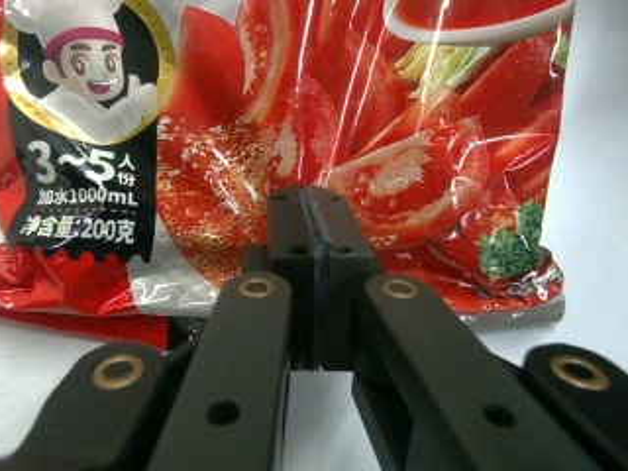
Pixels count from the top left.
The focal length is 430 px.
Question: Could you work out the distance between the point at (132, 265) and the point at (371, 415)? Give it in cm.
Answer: 5.7 cm

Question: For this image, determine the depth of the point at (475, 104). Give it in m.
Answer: 0.099 m

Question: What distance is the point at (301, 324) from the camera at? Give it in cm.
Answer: 7.5 cm

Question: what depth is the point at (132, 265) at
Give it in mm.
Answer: 89 mm

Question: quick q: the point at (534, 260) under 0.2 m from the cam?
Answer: Yes

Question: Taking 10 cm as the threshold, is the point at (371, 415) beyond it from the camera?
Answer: No

